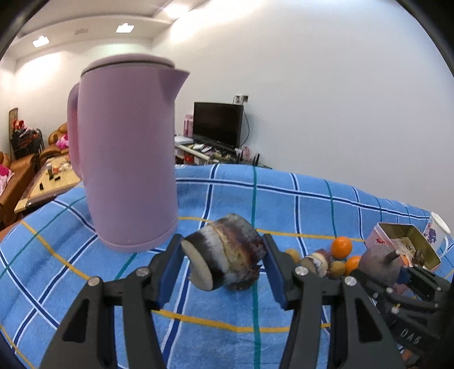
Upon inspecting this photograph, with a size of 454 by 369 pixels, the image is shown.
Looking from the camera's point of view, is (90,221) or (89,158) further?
(90,221)

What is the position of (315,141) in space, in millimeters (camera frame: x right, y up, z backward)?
(760, 427, -1215)

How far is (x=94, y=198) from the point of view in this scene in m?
0.162

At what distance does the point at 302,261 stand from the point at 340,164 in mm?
1271

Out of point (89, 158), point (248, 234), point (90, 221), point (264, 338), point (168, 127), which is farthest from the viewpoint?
point (90, 221)

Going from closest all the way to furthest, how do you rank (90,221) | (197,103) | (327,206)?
(90,221) → (327,206) → (197,103)

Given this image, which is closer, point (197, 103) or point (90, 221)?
point (90, 221)

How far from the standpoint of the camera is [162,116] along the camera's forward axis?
16.1 cm

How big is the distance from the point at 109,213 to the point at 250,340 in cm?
19.9

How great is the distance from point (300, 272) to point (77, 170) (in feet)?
0.851

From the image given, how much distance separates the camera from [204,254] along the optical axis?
8.8cm

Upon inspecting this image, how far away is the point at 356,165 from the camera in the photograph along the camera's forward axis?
1.003 m

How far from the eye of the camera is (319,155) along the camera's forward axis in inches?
48.12

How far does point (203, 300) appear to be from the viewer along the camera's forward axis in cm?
15.0

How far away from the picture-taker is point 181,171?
1.080ft

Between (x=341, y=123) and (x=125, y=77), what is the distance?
140.2cm

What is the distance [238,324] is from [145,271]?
11.4 cm

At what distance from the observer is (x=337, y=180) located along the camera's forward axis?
1.153 m

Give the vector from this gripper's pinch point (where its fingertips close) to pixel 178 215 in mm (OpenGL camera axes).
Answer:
(-73, 0, -152)

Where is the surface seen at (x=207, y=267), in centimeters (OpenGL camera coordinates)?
(-0.8, -3.9, -8.6)

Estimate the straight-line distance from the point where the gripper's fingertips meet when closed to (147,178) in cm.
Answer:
10.6

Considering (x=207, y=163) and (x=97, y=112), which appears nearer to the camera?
(x=97, y=112)

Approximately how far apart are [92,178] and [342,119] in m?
1.455

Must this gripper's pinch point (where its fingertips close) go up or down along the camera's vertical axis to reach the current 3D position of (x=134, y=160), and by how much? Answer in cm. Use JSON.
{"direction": "up", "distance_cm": 6.9}

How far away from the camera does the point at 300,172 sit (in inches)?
54.77

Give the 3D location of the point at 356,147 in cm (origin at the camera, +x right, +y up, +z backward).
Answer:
(99.6, 34.3, -97.3)

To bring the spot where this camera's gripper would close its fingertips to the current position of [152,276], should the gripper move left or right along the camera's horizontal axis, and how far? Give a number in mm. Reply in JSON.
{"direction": "left", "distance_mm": 34}
